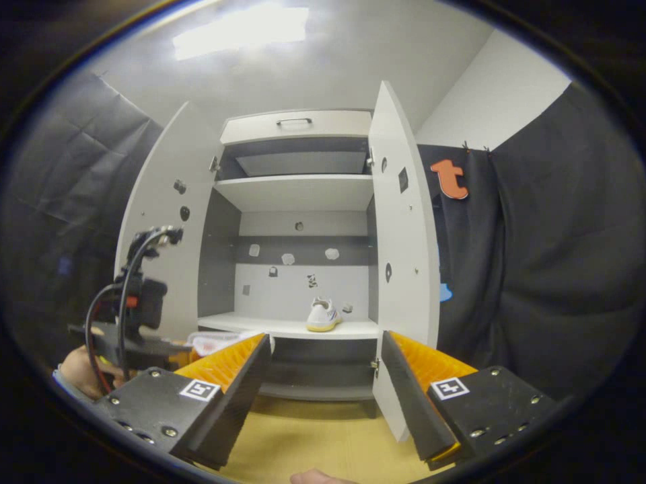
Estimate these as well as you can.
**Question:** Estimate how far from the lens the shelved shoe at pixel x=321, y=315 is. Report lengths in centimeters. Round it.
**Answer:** 51

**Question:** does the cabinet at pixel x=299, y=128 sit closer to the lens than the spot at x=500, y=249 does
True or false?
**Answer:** true

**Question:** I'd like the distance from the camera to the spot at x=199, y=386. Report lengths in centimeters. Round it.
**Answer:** 6

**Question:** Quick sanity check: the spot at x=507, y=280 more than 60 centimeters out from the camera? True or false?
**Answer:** true

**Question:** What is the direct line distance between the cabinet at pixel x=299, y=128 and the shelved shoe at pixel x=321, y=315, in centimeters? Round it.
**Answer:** 67

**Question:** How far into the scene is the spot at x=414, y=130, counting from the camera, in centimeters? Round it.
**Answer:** 208

